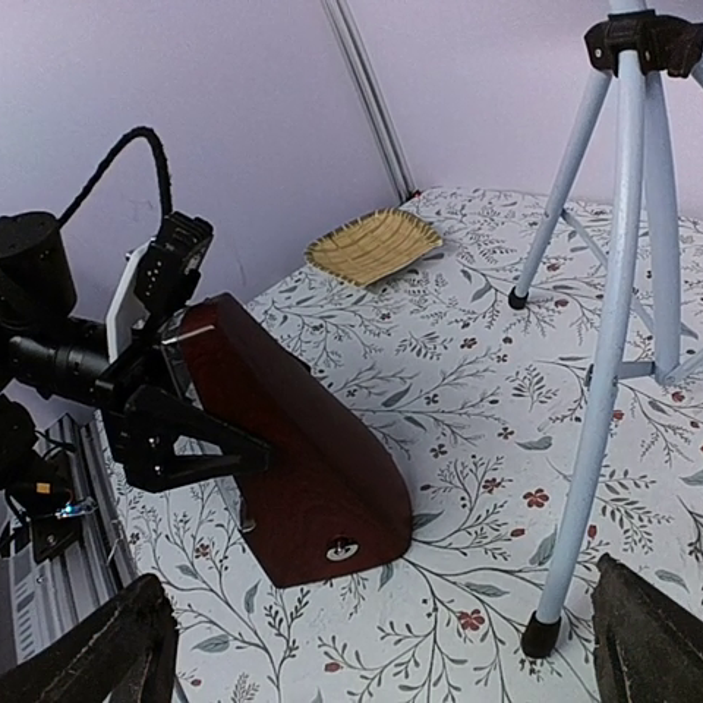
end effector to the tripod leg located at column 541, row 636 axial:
7.5 cm.
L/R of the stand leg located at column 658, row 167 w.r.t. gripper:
Right.
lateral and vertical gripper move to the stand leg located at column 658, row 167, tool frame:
Right by 15.1 cm, up by 7.8 cm.
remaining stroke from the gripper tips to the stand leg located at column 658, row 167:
18.3 cm.
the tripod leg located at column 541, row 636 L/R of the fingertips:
Right.
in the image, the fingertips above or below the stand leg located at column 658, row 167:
Below.
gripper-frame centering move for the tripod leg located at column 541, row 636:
Right by 8.6 cm, down by 14.6 cm.
